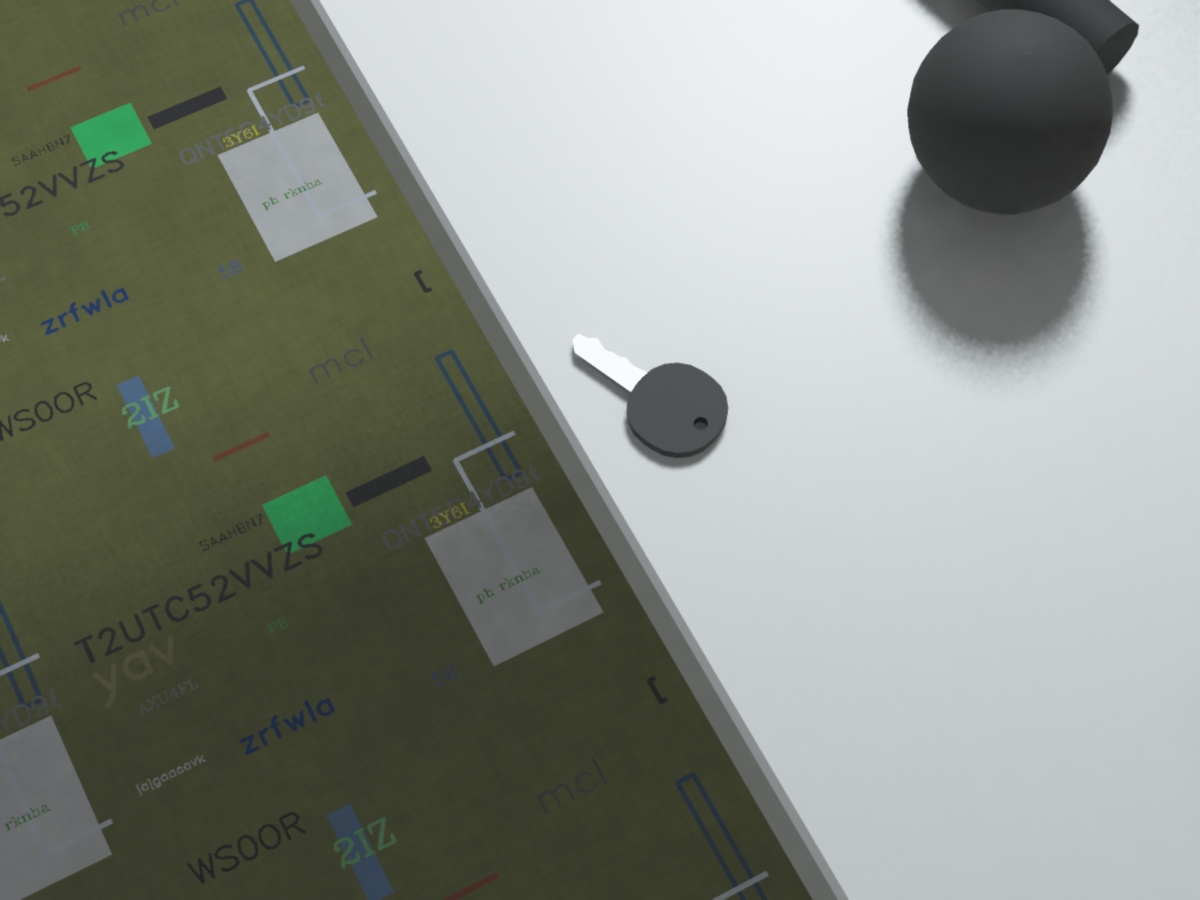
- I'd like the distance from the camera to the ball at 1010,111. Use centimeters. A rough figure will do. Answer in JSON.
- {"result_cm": 57}
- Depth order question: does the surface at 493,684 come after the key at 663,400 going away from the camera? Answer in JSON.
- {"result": true}
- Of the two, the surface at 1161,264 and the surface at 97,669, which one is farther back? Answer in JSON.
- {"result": "surface at 97,669"}
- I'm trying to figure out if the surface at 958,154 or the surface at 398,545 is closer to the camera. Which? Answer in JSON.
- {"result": "surface at 958,154"}
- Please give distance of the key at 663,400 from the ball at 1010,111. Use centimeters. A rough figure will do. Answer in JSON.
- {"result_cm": 12}
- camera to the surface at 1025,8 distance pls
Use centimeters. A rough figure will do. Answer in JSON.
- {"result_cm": 63}
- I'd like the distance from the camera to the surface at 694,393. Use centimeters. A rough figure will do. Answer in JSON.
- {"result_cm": 59}
